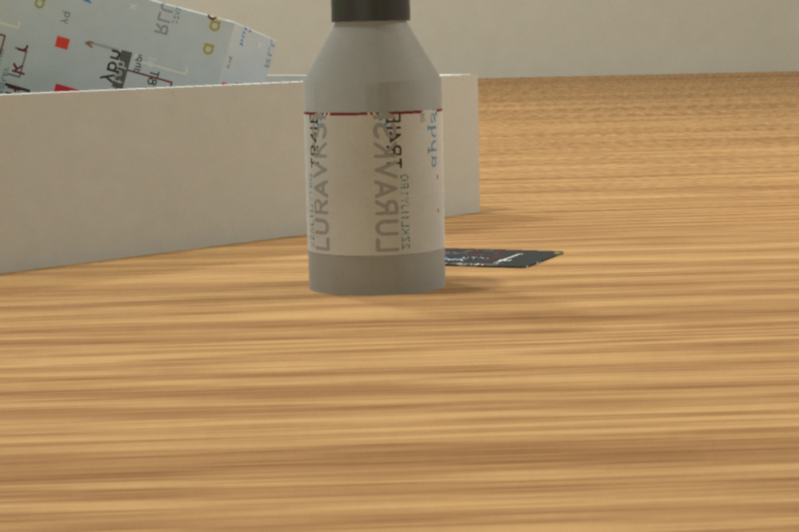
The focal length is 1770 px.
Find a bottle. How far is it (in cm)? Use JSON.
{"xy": [374, 156], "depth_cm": 65.1}
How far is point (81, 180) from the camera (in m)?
0.775
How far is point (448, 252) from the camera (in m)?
0.780
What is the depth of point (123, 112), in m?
0.789
